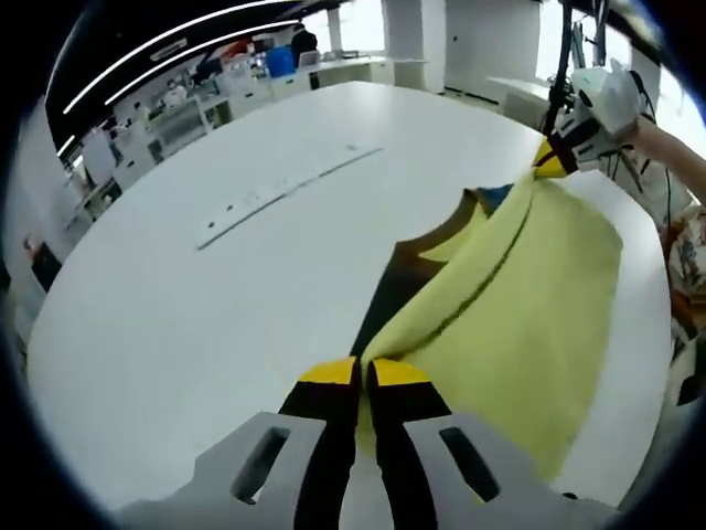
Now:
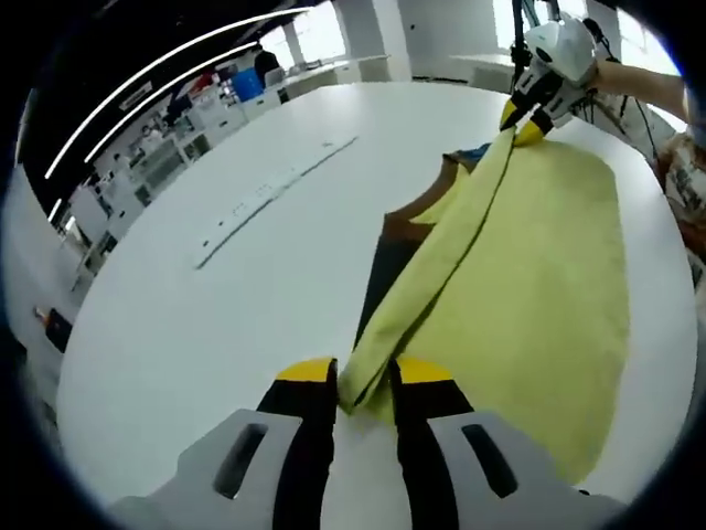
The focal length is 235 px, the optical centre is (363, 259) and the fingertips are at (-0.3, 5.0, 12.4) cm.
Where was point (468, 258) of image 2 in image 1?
[474, 305]
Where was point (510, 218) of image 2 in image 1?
[519, 272]
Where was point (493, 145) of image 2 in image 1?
[515, 188]
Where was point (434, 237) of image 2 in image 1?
[444, 275]
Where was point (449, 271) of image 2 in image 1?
[454, 311]
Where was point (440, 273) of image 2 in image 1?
[445, 311]
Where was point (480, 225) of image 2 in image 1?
[491, 274]
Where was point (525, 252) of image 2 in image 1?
[521, 311]
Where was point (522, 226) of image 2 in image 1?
[524, 284]
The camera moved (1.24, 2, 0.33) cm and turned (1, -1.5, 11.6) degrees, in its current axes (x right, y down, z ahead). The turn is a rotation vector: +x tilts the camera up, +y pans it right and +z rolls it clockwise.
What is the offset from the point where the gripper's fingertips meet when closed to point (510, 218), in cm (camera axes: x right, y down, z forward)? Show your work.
Same point in image 1: (519, 272)
Lens distortion: too large to triangulate
Estimated depth ≈ 16.4 cm
Right of the camera ≈ 12.1 cm
Down from the camera ≈ -3.4 cm
Offset = (right, down, depth) - fingertips = (12.1, -3.4, 16.4) - (-0.3, 5.0, 12.4) = (12.4, -8.4, 4.0) cm
Between the fingers? no
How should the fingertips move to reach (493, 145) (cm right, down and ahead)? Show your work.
Same point in image 1: (515, 188)
Lens distortion: too large to triangulate
Estimated depth ≈ 22.4 cm
Right of the camera ≈ 15.5 cm
Down from the camera ≈ -13.7 cm
Offset = (right, down, depth) - fingertips = (15.5, -13.7, 22.4) - (-0.3, 5.0, 12.4) = (15.8, -18.7, 10.0) cm
Between the fingers? no
